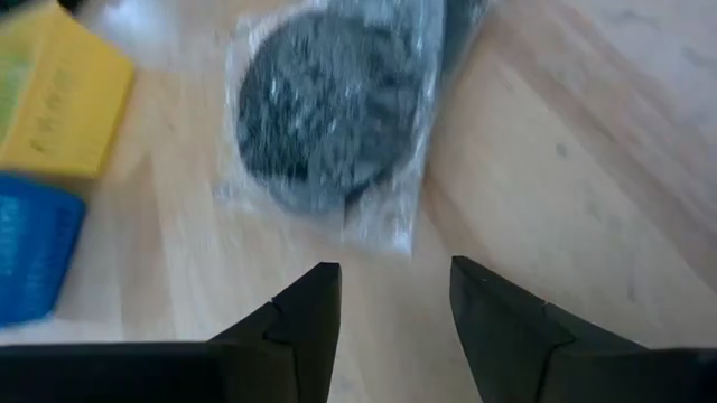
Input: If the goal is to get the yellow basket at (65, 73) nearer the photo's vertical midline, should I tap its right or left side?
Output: left
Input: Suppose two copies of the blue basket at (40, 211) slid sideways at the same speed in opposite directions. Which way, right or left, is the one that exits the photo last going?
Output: right
